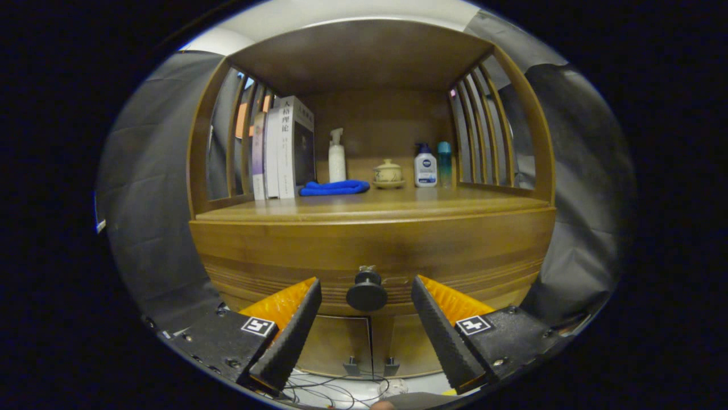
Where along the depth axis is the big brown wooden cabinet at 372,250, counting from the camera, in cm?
Approximately 17.5 centimeters.
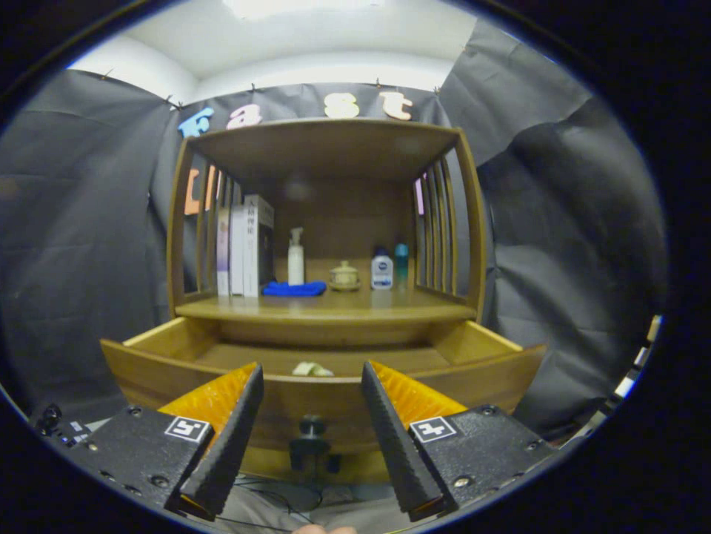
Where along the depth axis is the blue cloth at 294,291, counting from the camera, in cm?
Approximately 54.5 centimeters.
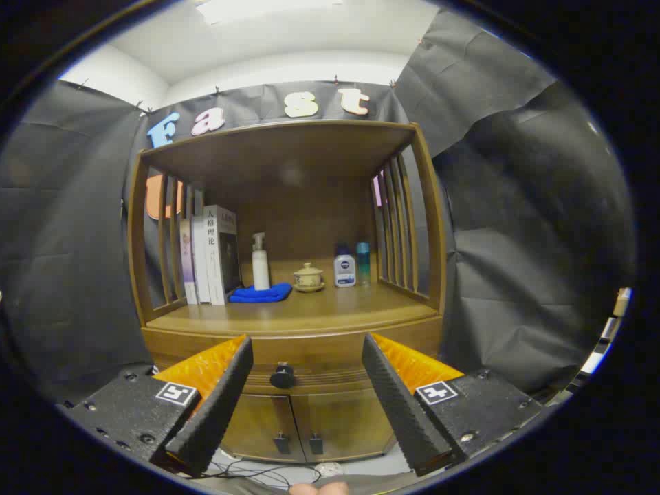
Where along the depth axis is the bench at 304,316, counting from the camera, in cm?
Approximately 39.2 centimeters.
